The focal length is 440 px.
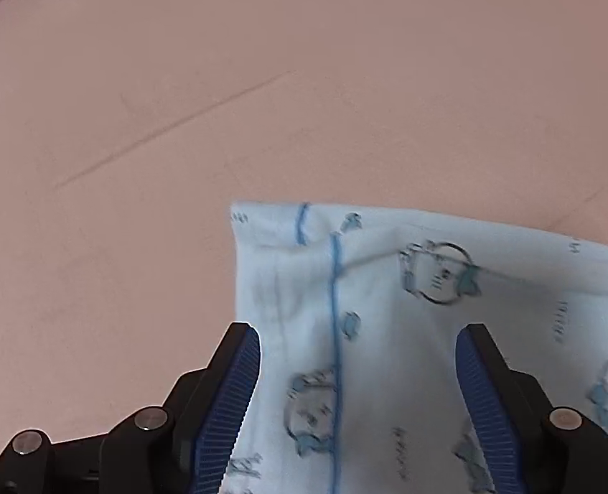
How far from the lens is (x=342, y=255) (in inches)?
7.87

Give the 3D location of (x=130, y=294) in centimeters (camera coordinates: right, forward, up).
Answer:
(-9.4, 22.4, -2.6)

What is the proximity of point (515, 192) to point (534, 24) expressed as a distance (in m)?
0.11

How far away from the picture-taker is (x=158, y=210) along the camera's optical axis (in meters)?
0.23

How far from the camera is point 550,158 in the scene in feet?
0.63

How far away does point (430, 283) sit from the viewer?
191 mm

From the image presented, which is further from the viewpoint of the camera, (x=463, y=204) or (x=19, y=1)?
(x=19, y=1)

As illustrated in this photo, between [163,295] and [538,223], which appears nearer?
[538,223]

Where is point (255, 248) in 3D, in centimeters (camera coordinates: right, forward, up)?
(-2.3, 21.2, -0.1)

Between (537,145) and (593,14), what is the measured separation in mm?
113

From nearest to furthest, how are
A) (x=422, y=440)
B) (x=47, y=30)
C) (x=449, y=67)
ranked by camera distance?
(x=422, y=440) < (x=449, y=67) < (x=47, y=30)

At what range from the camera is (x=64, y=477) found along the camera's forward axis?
6.8 centimetres

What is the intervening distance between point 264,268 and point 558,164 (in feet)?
0.51

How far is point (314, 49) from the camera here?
234 mm

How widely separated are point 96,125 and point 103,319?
0.12 m

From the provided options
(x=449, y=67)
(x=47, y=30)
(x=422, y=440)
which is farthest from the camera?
(x=47, y=30)

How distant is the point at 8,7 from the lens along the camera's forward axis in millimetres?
330

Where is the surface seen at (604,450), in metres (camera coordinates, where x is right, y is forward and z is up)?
(0.053, 0.060, -0.039)

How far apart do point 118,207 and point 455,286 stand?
0.609 feet

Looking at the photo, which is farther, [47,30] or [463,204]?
[47,30]

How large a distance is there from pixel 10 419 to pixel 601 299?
349mm

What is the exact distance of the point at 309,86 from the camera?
0.750ft

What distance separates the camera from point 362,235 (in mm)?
200
